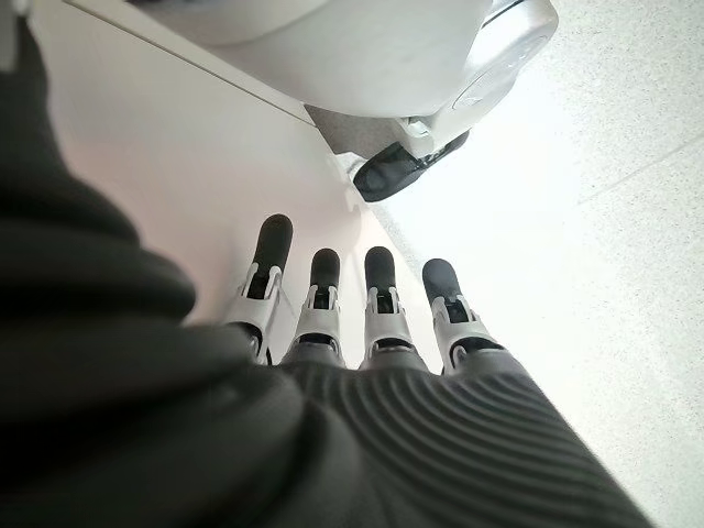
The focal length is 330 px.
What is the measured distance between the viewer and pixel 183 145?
0.150 meters

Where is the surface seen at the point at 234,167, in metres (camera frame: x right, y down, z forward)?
(-0.050, -0.055, 0.184)

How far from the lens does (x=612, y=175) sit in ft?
1.524

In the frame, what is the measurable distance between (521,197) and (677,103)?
0.222m

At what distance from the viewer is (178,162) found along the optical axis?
141 mm

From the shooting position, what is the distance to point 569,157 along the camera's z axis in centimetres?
47.1

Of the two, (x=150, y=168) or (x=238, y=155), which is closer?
(x=150, y=168)

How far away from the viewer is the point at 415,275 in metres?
0.554

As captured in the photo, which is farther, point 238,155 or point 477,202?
point 477,202

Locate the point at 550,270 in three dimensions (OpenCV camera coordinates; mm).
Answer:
(351, 8, 509)

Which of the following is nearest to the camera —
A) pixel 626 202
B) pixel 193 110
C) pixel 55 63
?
pixel 55 63

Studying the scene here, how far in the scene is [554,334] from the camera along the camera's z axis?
528 mm

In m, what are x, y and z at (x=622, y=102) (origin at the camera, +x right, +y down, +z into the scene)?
(0.407, -0.221, 0.441)

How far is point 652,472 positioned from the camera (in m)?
0.529

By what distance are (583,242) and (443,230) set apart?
0.659 feet

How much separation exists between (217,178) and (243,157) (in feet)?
0.147

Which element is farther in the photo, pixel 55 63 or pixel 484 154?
pixel 484 154

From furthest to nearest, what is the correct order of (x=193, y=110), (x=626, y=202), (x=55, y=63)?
(x=626, y=202) > (x=193, y=110) > (x=55, y=63)

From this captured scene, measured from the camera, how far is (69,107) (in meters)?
0.105

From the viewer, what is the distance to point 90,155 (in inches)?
4.08

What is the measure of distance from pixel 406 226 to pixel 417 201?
0.138 feet

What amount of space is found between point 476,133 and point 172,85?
0.453 metres

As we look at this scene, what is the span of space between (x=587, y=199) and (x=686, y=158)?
13.2 cm
